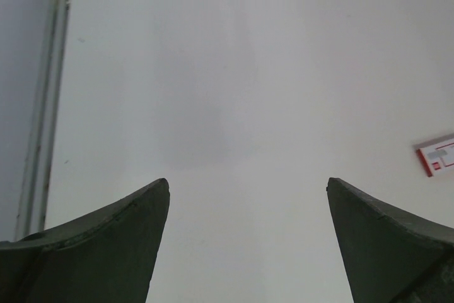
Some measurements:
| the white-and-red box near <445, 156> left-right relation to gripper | right |
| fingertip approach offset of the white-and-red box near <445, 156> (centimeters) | 14.6 |
